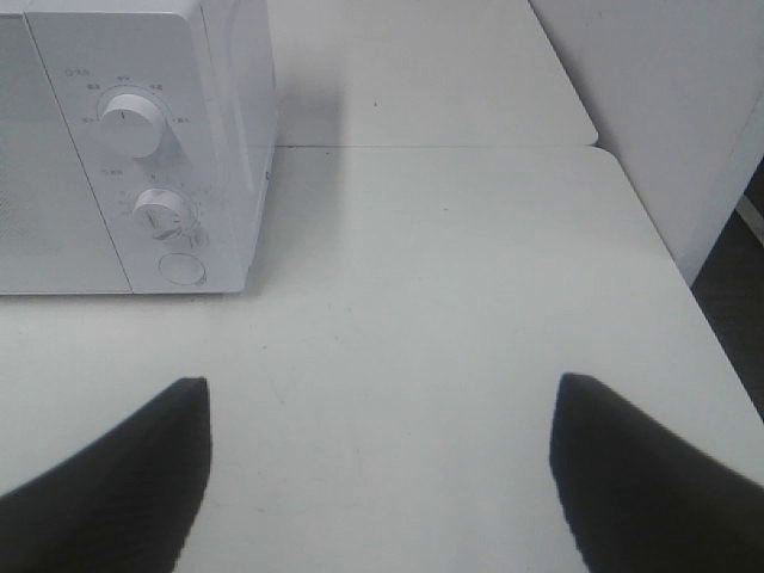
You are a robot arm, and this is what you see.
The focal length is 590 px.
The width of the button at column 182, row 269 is 0.036 metres.
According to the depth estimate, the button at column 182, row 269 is 0.488 metres from the camera.
